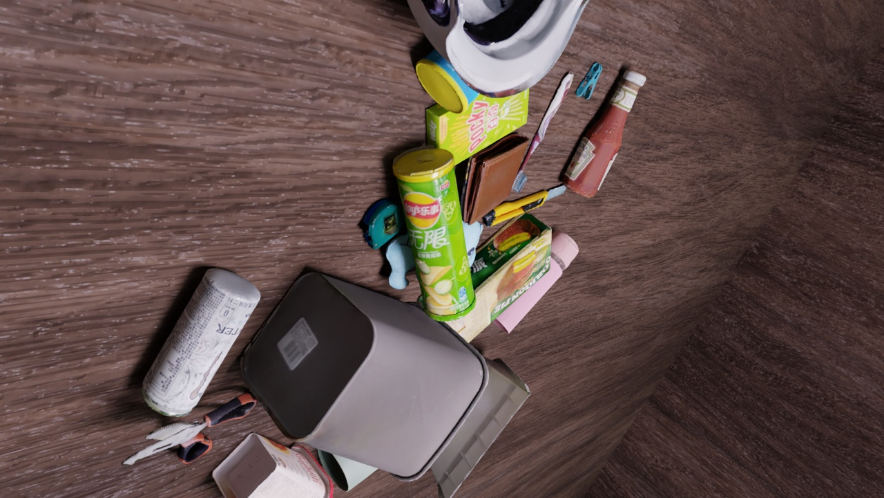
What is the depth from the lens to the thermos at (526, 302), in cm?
112.7
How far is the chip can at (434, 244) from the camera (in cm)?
77.5
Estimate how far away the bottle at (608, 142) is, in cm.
101.6
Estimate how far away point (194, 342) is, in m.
0.60
